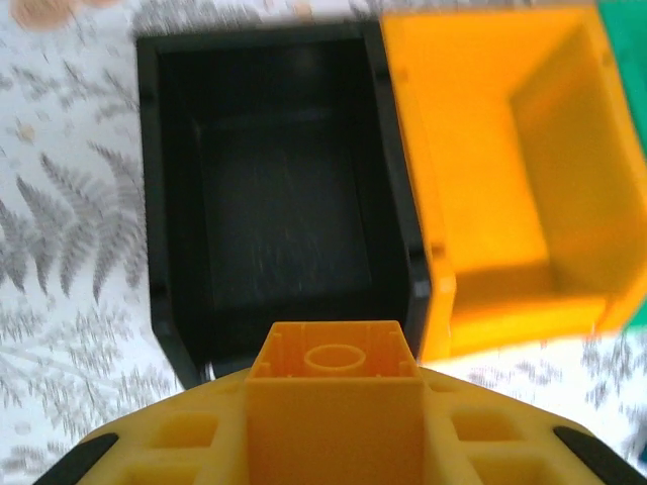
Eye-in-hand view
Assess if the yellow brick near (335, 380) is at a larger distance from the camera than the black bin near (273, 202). no
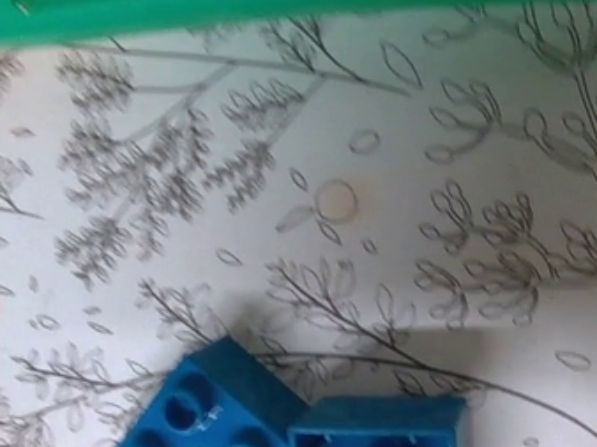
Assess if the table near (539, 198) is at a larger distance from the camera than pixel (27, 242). no
